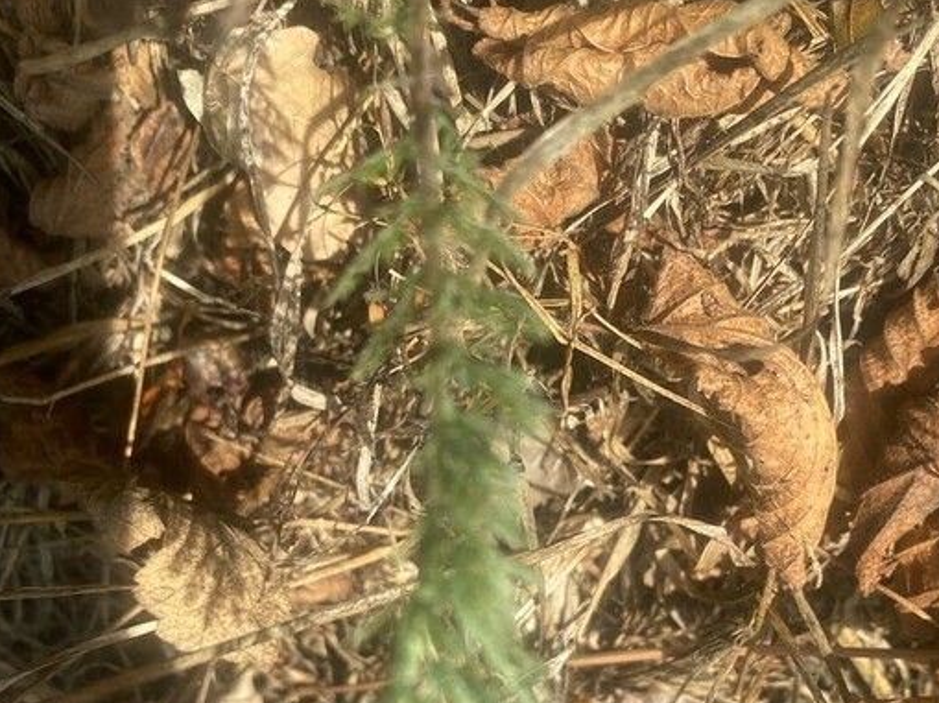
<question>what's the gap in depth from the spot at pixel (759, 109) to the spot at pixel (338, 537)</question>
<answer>~66 mm</answer>
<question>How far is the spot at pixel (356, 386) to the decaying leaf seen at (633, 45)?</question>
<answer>~105 mm</answer>
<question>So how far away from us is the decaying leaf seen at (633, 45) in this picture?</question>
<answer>~343 mm</answer>
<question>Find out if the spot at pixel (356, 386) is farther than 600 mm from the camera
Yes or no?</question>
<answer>No</answer>
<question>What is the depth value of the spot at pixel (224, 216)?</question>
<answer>~393 mm</answer>
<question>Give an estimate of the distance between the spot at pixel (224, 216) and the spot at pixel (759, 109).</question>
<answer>~133 mm</answer>
